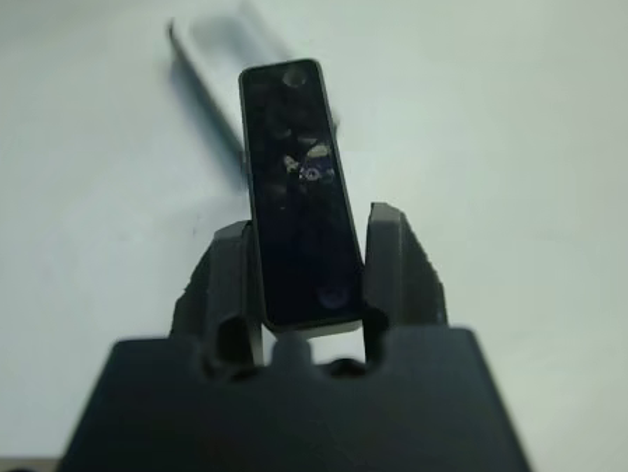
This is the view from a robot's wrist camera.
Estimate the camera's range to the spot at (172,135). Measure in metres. 0.214 m
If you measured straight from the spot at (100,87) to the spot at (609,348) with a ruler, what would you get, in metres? 0.275 m
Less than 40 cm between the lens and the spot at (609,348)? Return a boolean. true
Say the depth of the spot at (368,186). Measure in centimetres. 20.1 cm
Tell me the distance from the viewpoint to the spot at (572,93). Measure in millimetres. 237 mm
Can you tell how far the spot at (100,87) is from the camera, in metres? 0.229 m
